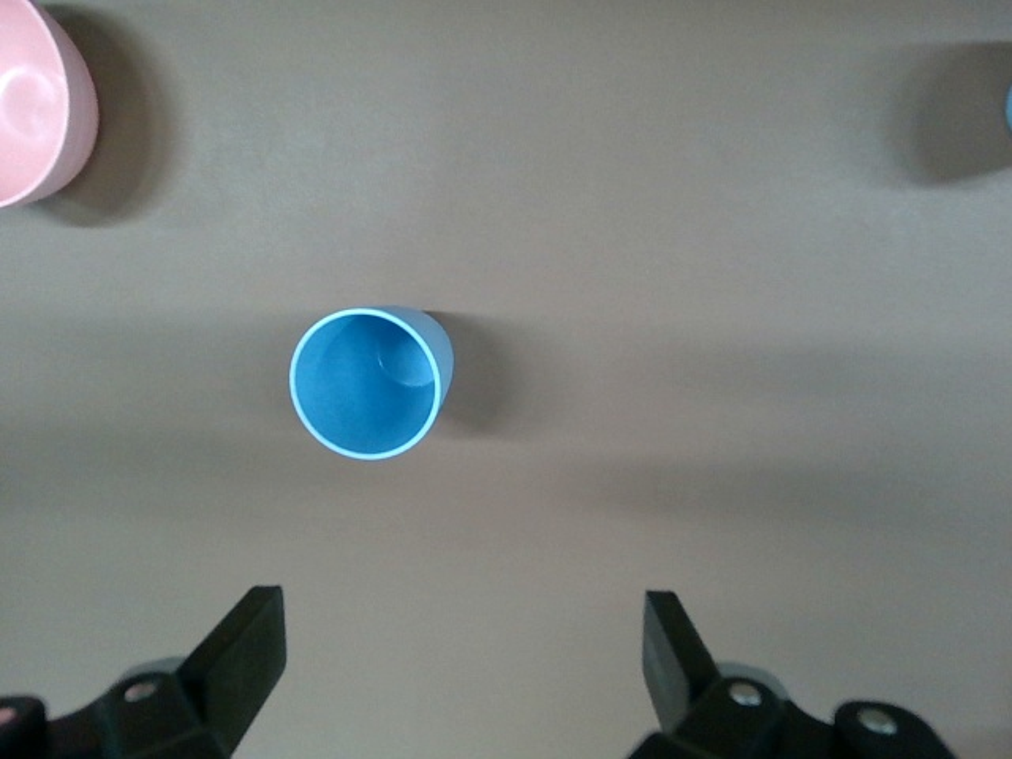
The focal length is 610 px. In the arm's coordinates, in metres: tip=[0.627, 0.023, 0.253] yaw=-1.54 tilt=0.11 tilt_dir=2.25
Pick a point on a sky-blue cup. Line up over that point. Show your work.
Sky-blue cup: pixel (370, 375)
Where the gripper would land: (524, 400)
Offset right in the picture ≈ -0.097 m
Offset up in the picture ≈ 0.021 m
Picture right, in the arm's axes = (cos(yaw), sin(yaw)) = (cos(-1.54), sin(-1.54)) = (0.031, -1.000)
Picture up, in the arm's axes = (-sin(yaw), cos(yaw)) = (1.000, 0.031)
Move = offset right * picture right + offset up * picture up = -0.097 * (0.031, -1.000) + 0.021 * (1.000, 0.031) = (0.018, 0.098) m
New position = tip + move = (0.627, 0.023) + (0.018, 0.098) = (0.645, 0.121) m
Length of the move = sqrt(0.018^2 + 0.098^2) = 0.100 m
Already lined up (within 0.02 m)? 0.100 >= 0.02, so no
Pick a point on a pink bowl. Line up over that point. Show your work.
Pink bowl: pixel (48, 87)
Where the gripper would land: (524, 400)
Offset right in the picture ≈ -0.299 m
Offset up in the picture ≈ 0.205 m
Picture right, in the arm's axes = (cos(yaw), sin(yaw)) = (cos(-1.54), sin(-1.54)) = (0.031, -1.000)
Picture up, in the arm's axes = (-sin(yaw), cos(yaw)) = (1.000, 0.031)
Move = offset right * picture right + offset up * picture up = -0.299 * (0.031, -1.000) + 0.205 * (1.000, 0.031) = (0.196, 0.305) m
New position = tip + move = (0.627, 0.023) + (0.196, 0.305) = (0.823, 0.328) m
Length of the move = sqrt(0.196^2 + 0.305^2) = 0.363 m
Already lined up (within 0.02 m)? 0.363 >= 0.02, so no
